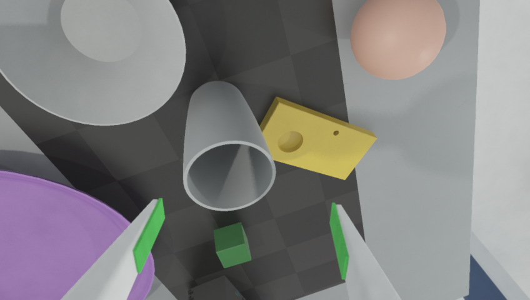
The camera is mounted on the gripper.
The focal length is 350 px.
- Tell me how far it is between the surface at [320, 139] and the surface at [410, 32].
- about 114 millimetres
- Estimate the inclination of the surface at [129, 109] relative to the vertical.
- about 34°
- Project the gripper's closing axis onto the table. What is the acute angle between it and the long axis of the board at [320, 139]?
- about 26°
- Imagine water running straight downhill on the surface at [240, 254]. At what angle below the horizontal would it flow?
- about 0°
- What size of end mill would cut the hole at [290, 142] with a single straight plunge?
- about 21 millimetres
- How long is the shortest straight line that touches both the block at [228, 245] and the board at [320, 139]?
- about 85 millimetres
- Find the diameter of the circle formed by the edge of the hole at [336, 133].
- about 5 millimetres
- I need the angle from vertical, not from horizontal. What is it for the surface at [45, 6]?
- about 37°
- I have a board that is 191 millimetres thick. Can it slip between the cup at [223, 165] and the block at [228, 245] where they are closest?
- no
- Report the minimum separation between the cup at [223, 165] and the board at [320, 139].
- about 17 millimetres
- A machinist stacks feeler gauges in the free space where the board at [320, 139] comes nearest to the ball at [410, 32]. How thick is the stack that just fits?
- about 53 millimetres
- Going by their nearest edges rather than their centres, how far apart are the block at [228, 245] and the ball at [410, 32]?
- about 186 millimetres
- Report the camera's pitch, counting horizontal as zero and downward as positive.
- about 51°
